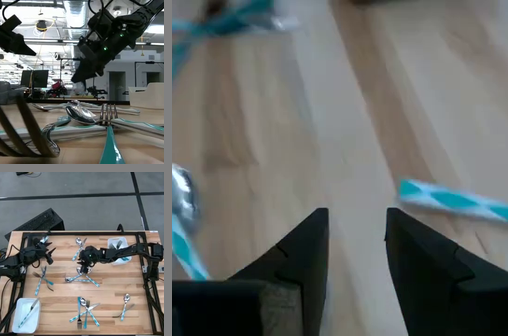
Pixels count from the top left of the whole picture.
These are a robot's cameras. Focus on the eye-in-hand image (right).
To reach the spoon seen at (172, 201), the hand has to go left.
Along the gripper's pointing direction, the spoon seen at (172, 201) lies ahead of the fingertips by 7.5 cm.
